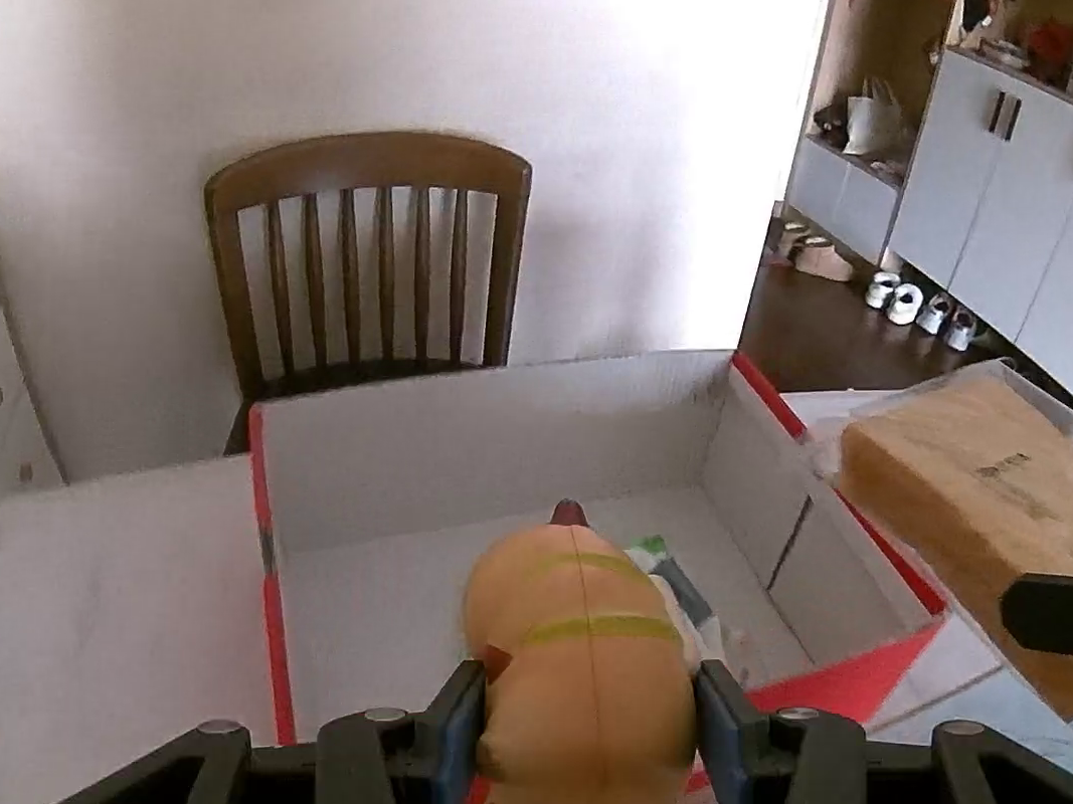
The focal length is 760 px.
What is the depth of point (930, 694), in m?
0.399
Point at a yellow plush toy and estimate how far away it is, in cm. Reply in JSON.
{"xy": [584, 752], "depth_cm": 12.0}
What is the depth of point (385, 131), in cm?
92.8
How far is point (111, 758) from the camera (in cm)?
30.3
